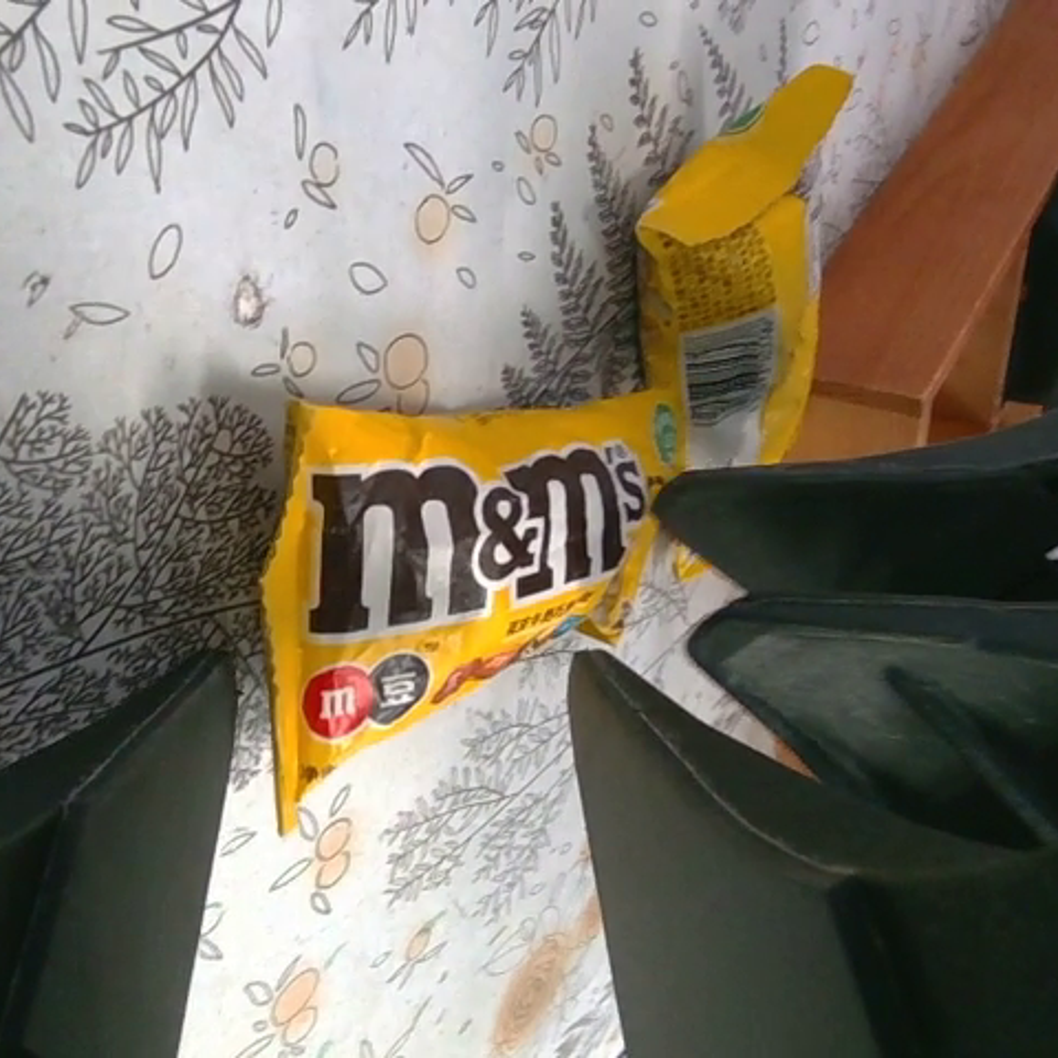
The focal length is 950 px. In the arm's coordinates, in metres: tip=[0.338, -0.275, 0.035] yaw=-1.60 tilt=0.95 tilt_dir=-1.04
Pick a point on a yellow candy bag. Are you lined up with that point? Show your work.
Yellow candy bag: at (468, 527)
Going straight down, the gripper lands at: (394, 655)
Offset right in the image ≈ 0.017 m
Offset up in the image ≈ 0.016 m
Image right, in the arm's axes = (cos(yaw), sin(yaw)) = (cos(-1.60), sin(-1.60)) = (-0.029, -1.000)
Image up, in the arm's axes = (-sin(yaw), cos(yaw)) = (1.000, -0.029)
Move = offset right × image right + offset up × image up = 0.017 × (-0.029, -1.000) + 0.016 × (1.000, -0.029) = (0.016, -0.017) m
Goal = tip + move = (0.338, -0.275) + (0.016, -0.017) = (0.354, -0.292) m
Distance to move = √(0.016² + (-0.017)²) = 0.023 m
Lined up (within 0.02 m)? 0.023 ≥ 0.02, so no
